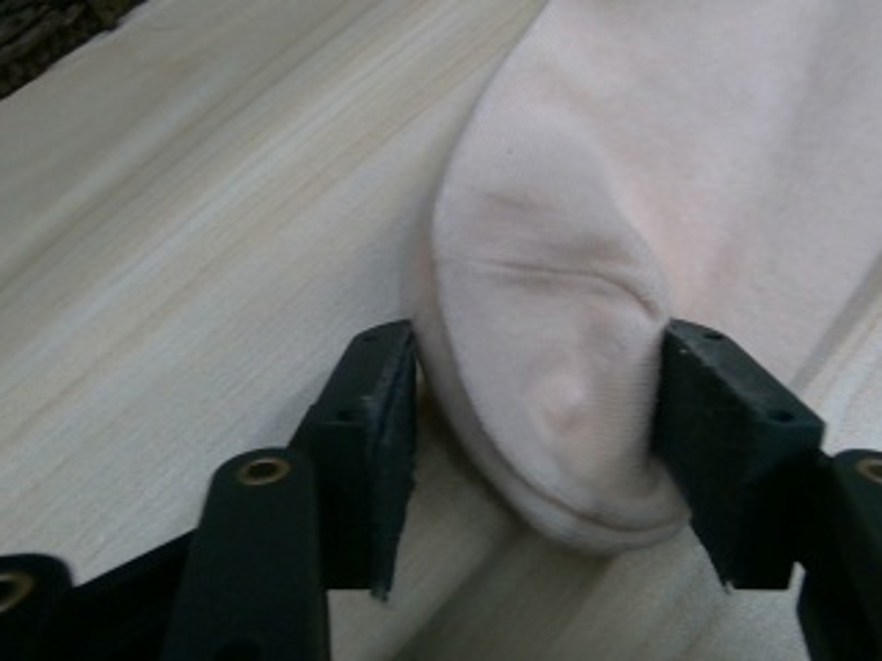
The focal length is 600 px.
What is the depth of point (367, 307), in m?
0.122
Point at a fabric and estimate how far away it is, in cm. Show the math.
Position in the image: (712, 141)
Endpoints: (505, 67), (843, 306)
Size in the image = sqrt((843 - 505)^2 + (306 - 67)^2) = 414 px
Physical size ≈ 8.2 cm
Depth = focal length * physical size / size in the image = 600 * 8.2 / 414 = 11.9 cm
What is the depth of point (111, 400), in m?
0.113
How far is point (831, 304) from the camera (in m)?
0.116
